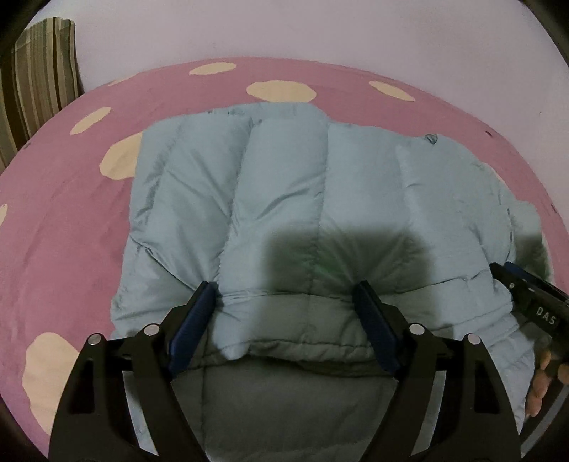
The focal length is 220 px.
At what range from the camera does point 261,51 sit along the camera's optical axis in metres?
0.451

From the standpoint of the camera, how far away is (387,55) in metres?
0.409

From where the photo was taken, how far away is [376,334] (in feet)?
0.262

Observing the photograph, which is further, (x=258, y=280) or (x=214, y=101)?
(x=214, y=101)

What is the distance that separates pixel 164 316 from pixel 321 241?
3.67 inches

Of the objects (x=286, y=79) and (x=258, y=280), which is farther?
(x=286, y=79)

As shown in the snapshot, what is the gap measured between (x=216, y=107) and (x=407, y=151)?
0.236 metres

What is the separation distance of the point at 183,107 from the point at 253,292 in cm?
27.8

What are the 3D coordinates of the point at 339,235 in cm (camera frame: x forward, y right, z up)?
(12.0, 3.0, -0.3)

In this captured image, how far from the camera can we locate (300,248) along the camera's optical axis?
4.54 inches

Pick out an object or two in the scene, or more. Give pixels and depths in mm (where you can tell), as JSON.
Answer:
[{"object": "striped curtain", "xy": [39, 82]}, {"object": "plain pale wall", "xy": [320, 36]}, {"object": "pink bed sheet", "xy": [71, 231]}, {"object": "pale blue quilted puffer jacket", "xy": [277, 185], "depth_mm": 138}]

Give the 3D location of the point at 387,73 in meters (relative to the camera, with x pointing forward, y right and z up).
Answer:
(0.455, 0.292, 0.448)

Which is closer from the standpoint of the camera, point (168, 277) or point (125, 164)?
point (168, 277)

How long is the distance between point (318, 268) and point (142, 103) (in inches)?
15.04

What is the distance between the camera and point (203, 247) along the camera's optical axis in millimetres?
115

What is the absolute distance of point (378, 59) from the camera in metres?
0.425

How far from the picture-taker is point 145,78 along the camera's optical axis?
0.384 meters

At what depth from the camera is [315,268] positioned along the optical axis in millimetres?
112
